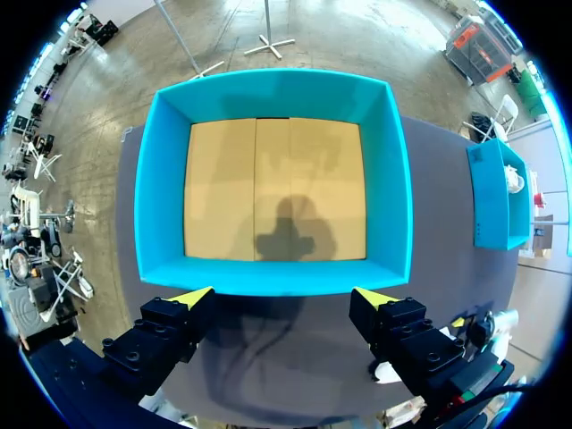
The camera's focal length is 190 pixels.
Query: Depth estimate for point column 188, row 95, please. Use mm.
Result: The camera is 235 mm from point column 188, row 95.
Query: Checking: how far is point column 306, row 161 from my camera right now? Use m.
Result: The depth is 0.338 m.
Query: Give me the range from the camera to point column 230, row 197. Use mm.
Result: It's roughly 337 mm from the lens.
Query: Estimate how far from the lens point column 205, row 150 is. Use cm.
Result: 33.6 cm or so.
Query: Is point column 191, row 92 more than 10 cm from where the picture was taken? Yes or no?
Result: Yes.
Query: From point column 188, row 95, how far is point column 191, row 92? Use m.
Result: Roughly 0.010 m in a straight line.
